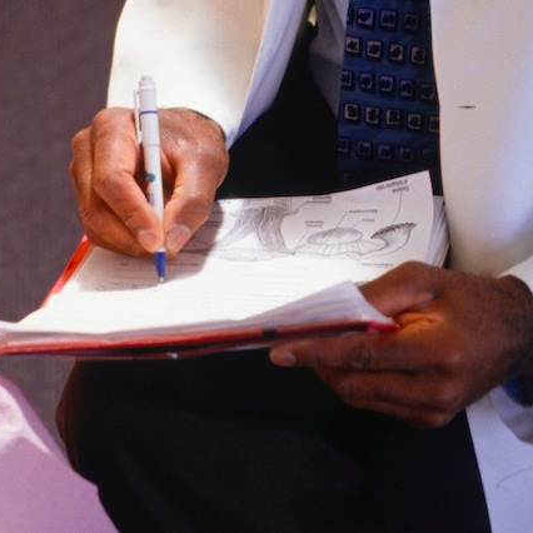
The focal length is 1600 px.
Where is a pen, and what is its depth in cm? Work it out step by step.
Pixel: (152, 160)
Edges: (144, 78), (163, 280)
Size in pixels = √((163 − 144)² + (280 − 78)²) = 203 px
Real size ≈ 13.5 cm
Depth = focal length × real size / size in pixels = 1600 × 13.5 / 203 = 106.4 cm
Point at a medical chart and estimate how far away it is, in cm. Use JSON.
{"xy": [245, 269], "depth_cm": 99.4}
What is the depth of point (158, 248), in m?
0.993
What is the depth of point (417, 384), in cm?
91.1
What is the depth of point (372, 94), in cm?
110.7
